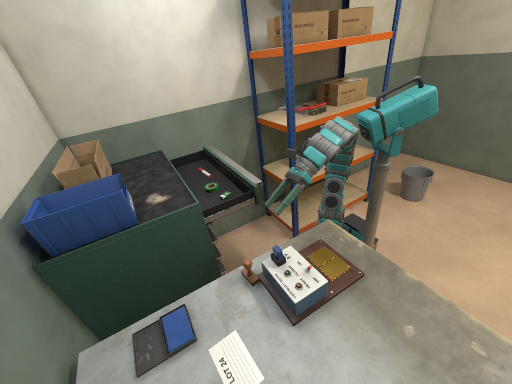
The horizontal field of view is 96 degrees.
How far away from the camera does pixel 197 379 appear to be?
50.5cm

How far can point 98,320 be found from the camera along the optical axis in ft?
2.48

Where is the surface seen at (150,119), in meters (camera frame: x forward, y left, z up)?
(1.408, 0.648, 0.446)

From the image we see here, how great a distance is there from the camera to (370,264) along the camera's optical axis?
0.70 metres

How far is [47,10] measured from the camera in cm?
103.0

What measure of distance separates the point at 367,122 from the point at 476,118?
2.37 meters

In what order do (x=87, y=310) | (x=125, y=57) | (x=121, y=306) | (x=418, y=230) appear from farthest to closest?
(x=418, y=230) > (x=125, y=57) > (x=121, y=306) > (x=87, y=310)

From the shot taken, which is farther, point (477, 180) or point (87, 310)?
point (477, 180)

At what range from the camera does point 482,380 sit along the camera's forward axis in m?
0.45

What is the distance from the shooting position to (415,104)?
2.422 feet

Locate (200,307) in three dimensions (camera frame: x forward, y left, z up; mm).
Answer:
(649, 157, -327)

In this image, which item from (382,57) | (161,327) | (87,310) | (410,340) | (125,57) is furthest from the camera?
(382,57)

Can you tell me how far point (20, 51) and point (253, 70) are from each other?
1.21 meters

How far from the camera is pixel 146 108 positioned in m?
1.38

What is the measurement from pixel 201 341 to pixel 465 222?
87.56 inches

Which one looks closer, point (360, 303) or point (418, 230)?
point (360, 303)

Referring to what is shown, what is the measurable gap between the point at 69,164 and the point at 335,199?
3.760 feet

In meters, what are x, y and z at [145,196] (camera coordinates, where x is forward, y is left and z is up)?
(0.866, 0.418, -0.017)

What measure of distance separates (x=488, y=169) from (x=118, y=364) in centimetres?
325.6

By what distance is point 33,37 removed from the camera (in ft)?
3.42

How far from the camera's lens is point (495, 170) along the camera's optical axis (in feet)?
7.41

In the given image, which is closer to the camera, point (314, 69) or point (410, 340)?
point (410, 340)

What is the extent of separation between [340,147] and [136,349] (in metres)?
0.78
